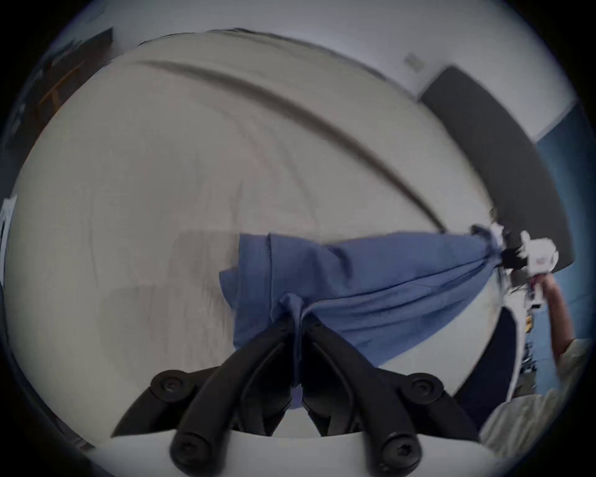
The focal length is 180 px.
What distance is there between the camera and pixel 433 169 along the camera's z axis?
0.321m

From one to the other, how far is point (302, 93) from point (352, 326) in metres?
0.363

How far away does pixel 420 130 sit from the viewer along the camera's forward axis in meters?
0.416

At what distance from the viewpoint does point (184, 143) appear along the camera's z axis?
0.476 ft

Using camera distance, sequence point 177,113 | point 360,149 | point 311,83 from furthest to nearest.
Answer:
1. point 311,83
2. point 360,149
3. point 177,113

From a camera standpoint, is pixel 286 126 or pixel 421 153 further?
pixel 421 153

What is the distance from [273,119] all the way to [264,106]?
0.033m

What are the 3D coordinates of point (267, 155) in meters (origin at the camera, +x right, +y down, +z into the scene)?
(-0.033, -0.091, 0.175)

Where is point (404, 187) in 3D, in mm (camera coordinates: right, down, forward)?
(164, -80, 235)

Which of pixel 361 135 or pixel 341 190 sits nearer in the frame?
pixel 341 190

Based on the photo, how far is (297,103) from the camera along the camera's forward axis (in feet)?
0.744

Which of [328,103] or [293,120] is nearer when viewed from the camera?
[293,120]

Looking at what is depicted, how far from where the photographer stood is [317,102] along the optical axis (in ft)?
0.807

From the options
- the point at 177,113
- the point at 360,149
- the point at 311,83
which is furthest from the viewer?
the point at 311,83

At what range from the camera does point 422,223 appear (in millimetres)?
227

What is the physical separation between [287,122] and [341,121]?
10.2 centimetres

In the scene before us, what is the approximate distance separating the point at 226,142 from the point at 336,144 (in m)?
0.141

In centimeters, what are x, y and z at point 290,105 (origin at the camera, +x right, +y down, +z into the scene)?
(-1.3, -20.3, 21.8)

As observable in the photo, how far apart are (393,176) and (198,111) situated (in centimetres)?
28.9

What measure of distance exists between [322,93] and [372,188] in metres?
0.244

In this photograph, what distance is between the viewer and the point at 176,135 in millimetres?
144

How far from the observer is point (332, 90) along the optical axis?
0.299m

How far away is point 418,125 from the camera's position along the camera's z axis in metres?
0.437
